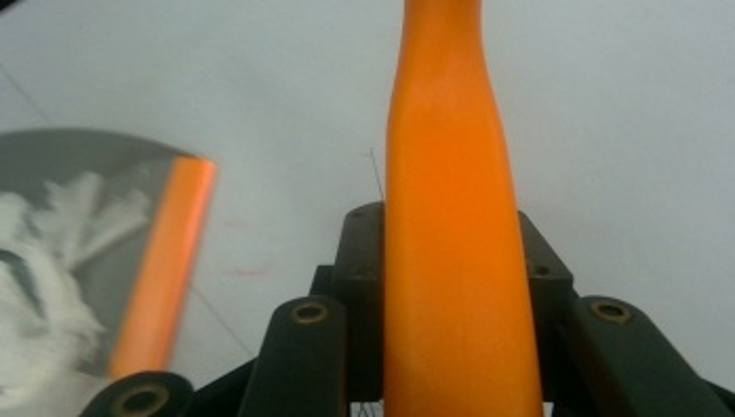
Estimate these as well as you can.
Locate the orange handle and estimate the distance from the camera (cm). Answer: x=449, y=224, 7.9 centimeters
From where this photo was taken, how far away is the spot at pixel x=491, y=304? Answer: 7.1 centimeters
